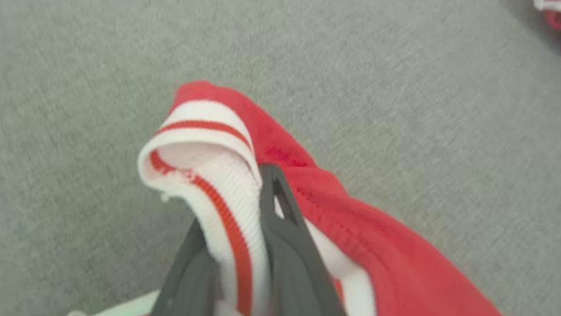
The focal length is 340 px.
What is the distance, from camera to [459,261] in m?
0.158

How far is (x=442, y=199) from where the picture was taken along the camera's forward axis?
0.166 meters

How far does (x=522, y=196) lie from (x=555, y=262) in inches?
1.38

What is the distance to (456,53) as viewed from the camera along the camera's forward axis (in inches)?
8.09

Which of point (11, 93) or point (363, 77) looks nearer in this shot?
point (11, 93)

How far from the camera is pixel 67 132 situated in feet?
0.429

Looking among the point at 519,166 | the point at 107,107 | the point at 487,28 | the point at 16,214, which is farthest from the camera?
the point at 487,28

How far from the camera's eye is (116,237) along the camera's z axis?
12.1 centimetres

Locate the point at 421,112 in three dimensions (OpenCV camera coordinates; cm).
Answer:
(7.1, -2.3, 18.2)

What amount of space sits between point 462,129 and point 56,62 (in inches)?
7.90

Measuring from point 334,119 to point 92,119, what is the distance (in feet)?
0.354

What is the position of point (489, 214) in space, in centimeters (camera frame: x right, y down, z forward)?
(10.0, 2.7, 17.2)

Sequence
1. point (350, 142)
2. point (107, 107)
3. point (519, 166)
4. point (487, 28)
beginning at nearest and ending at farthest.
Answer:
point (107, 107)
point (350, 142)
point (519, 166)
point (487, 28)

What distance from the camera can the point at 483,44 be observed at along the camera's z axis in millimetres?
216

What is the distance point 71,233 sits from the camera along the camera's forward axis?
0.117m

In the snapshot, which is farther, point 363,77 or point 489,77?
point 489,77

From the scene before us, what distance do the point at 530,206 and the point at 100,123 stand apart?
21.0cm

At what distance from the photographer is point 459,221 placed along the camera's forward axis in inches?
6.50

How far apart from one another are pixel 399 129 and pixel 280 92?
0.062 meters

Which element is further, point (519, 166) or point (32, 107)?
point (519, 166)

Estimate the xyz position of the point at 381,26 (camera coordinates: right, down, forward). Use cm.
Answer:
(5.6, -7.4, 19.8)

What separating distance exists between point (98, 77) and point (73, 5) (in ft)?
0.155

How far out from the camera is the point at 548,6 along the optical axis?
0.219 meters
